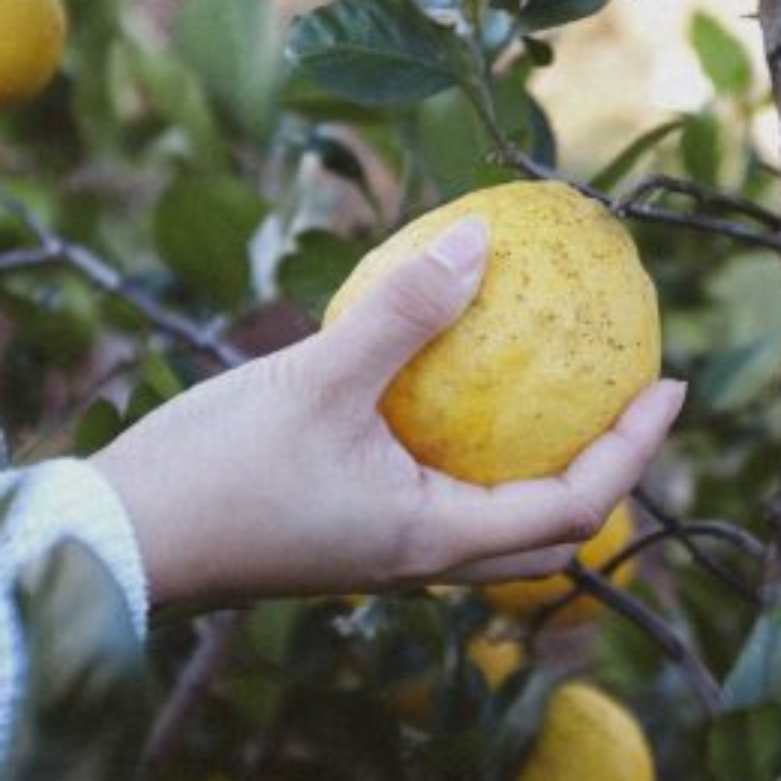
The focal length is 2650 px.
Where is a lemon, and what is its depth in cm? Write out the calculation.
Position in the image: (524, 337)
Endpoints: (449, 473), (596, 202)
Apparent span = √((596 - 449)² + (473 - 202)²) = 308 px
Real span ≈ 8.3 cm
Distance from the camera = focal length · real span / apparent span = 2650 · 8.3 / 308 = 71.4 cm
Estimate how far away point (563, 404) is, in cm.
71.4
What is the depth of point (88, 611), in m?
0.545
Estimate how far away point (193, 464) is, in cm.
69.8
